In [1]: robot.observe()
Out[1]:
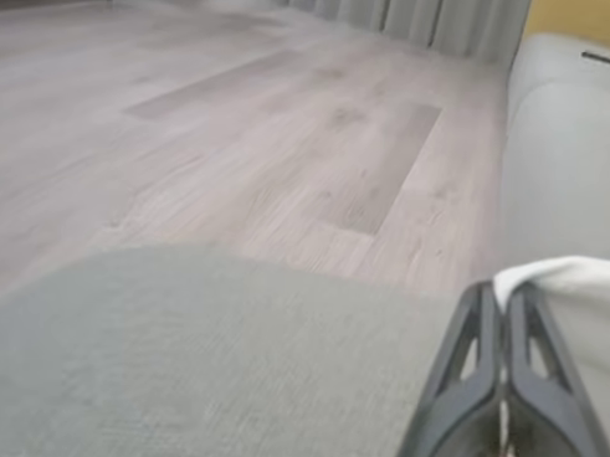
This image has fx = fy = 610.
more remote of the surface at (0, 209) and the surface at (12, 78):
the surface at (12, 78)
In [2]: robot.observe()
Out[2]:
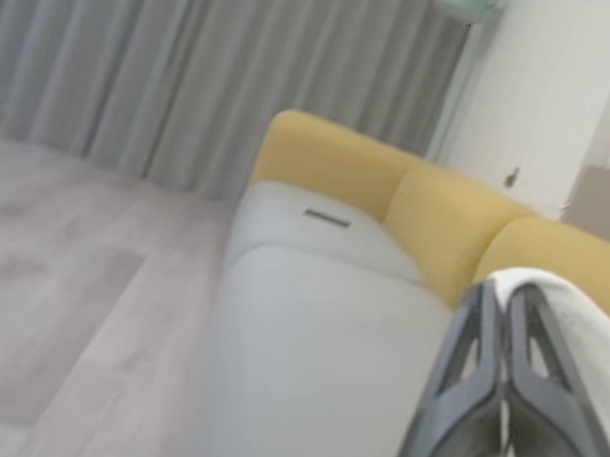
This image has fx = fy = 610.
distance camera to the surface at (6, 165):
3.04 m
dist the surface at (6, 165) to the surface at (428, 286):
1.98 m
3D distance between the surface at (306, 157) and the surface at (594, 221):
1.53 m
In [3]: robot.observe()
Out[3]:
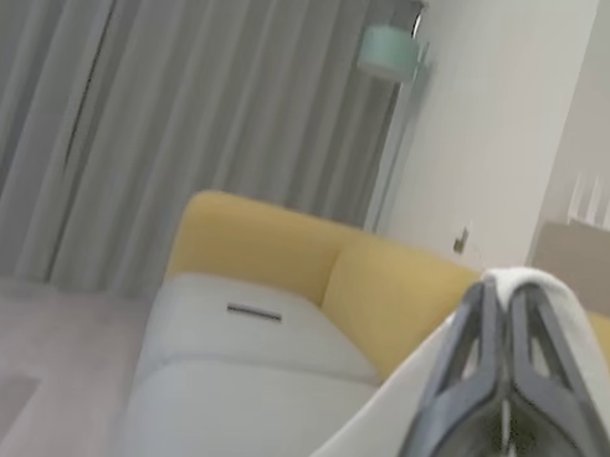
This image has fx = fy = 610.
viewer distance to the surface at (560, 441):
0.07 m
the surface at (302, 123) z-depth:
3.65 m
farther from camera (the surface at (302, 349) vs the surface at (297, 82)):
the surface at (297, 82)
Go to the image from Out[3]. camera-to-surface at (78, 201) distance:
3.50 m
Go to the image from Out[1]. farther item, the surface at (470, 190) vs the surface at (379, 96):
the surface at (379, 96)
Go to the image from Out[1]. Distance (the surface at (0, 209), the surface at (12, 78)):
0.73 m
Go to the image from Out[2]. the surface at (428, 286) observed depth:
1.97 m
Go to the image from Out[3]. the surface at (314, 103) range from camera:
3.64 m
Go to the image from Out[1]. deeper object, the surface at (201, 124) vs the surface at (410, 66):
the surface at (410, 66)
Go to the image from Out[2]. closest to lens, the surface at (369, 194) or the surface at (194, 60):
the surface at (369, 194)
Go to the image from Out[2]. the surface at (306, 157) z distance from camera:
2.96 m
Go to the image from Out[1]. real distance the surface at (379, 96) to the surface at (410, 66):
0.70 m
